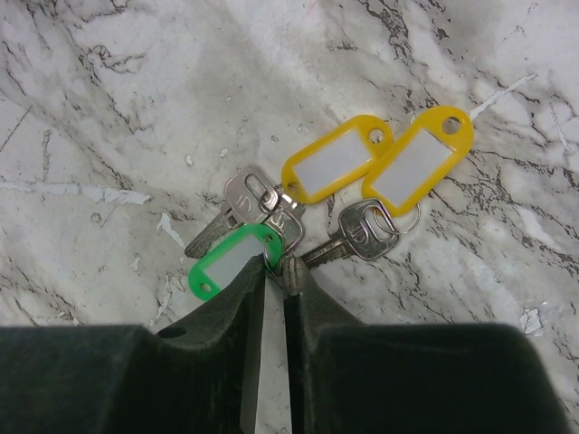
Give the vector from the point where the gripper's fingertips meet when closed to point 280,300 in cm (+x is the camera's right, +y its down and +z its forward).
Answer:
(0.2, 1.8, 0.9)

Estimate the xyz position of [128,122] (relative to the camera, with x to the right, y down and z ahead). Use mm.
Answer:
(-77, -45, 167)

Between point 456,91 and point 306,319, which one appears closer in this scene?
point 306,319

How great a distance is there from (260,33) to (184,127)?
53 millimetres

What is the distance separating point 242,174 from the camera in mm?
156

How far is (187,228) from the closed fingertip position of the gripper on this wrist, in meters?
0.046

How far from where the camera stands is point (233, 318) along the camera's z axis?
0.270 ft

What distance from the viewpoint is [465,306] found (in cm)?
14.1

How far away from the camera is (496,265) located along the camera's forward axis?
0.138 metres

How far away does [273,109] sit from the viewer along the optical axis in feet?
0.496

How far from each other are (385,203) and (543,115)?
0.065 metres

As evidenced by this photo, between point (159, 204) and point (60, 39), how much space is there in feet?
0.312

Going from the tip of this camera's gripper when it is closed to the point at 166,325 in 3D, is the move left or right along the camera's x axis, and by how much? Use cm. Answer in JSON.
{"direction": "left", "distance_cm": 5.4}

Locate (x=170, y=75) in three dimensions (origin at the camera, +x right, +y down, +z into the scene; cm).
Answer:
(-5.5, -6.5, 16.0)

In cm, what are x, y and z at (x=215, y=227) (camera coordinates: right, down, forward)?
(-3.4, 0.4, 16.1)

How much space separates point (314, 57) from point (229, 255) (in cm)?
9.1

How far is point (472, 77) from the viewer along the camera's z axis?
134 millimetres

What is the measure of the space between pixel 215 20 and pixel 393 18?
75 mm

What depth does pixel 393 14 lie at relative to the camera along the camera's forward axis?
0.453ft

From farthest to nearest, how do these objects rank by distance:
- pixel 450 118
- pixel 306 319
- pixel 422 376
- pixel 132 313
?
pixel 132 313
pixel 450 118
pixel 306 319
pixel 422 376

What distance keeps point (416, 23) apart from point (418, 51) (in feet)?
0.034

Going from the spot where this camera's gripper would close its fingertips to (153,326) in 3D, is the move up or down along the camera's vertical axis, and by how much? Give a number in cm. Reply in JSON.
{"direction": "down", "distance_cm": 3.5}

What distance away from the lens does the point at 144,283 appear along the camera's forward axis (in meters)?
0.172

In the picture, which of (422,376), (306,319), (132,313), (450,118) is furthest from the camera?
(132,313)

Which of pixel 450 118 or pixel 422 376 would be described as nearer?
pixel 422 376

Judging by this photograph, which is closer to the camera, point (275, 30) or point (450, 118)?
point (450, 118)

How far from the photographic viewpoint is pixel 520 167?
5.23 inches
